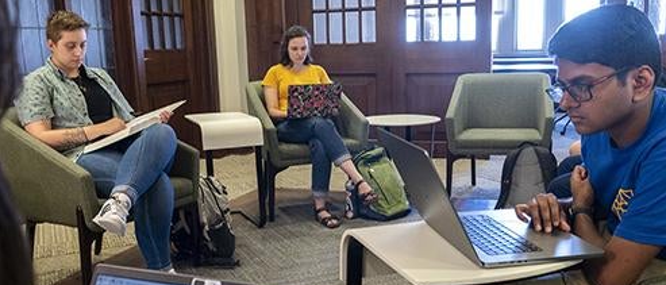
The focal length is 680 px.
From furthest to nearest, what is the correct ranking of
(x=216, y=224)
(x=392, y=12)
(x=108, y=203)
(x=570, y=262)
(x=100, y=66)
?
(x=392, y=12) > (x=100, y=66) > (x=216, y=224) > (x=108, y=203) > (x=570, y=262)

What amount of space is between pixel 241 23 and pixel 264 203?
2.44m

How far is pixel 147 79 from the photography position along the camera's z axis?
491 centimetres

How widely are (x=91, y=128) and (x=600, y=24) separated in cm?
197

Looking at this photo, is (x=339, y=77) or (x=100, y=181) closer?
(x=100, y=181)

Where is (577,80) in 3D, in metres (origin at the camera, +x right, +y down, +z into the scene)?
(0.56, -0.14, 1.54)

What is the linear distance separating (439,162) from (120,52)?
2.43m

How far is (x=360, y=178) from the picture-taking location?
3.57m

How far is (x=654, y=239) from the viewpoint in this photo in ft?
4.45

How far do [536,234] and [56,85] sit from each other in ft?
6.53

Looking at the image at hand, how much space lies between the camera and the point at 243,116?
368 centimetres

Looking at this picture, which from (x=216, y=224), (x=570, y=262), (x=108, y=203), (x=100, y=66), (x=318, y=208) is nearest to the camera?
(x=570, y=262)

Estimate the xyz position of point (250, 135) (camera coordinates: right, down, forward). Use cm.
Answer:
(-42, -3, 349)

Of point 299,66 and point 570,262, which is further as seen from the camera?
point 299,66

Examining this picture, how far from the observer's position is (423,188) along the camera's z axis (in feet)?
5.27

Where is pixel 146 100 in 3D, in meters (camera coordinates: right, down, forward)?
(-1.33, -0.30, 4.84)

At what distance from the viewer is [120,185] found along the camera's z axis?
98.2 inches

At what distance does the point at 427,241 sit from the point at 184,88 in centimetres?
410

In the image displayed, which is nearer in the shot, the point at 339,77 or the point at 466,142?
the point at 466,142

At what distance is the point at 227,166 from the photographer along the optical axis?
17.0ft

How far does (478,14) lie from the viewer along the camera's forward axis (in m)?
5.09

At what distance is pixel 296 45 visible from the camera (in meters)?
3.84

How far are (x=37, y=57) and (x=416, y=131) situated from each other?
282 centimetres
